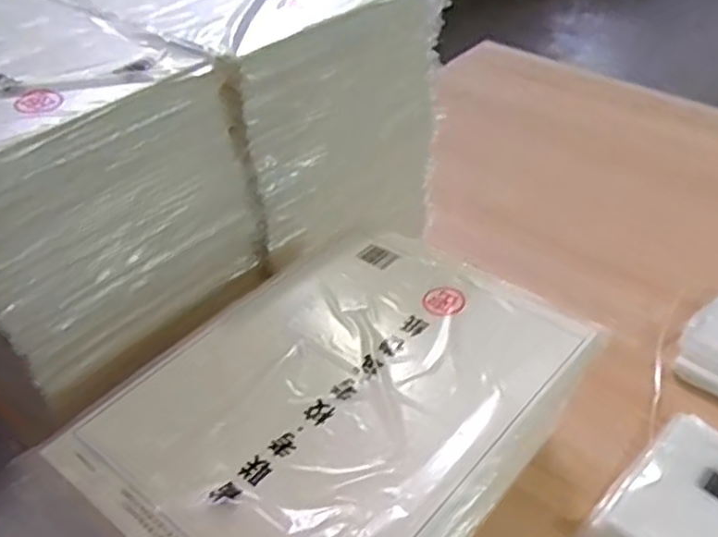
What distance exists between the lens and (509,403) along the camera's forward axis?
1.631 ft

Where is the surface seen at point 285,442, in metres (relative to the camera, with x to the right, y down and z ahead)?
(-0.056, 0.132, 0.476)

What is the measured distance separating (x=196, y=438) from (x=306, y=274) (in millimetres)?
203

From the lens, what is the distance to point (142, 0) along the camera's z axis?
746 mm

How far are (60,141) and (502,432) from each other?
398mm

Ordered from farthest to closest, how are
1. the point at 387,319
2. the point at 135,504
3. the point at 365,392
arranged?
the point at 387,319
the point at 365,392
the point at 135,504

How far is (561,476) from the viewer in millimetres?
651

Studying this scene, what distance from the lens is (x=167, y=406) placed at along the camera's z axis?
1.646 feet

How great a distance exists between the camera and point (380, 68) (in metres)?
0.731

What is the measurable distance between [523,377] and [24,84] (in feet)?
1.584

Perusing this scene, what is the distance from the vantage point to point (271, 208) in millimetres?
703

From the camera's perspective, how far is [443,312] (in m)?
0.584

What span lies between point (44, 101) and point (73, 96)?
0.025 meters

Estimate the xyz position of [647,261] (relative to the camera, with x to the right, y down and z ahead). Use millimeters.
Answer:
(462, -5, 1081)

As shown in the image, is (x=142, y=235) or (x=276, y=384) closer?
(x=276, y=384)

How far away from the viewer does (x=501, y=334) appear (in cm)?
55.4

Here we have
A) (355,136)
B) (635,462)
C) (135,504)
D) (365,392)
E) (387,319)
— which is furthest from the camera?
(355,136)

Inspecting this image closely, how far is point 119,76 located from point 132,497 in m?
0.351

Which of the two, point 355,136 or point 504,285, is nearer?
point 504,285

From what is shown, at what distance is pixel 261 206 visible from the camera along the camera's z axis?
2.271ft

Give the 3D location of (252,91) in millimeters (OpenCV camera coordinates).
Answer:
(-98, -155, 618)

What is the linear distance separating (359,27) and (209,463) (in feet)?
1.502

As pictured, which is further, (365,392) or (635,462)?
(635,462)
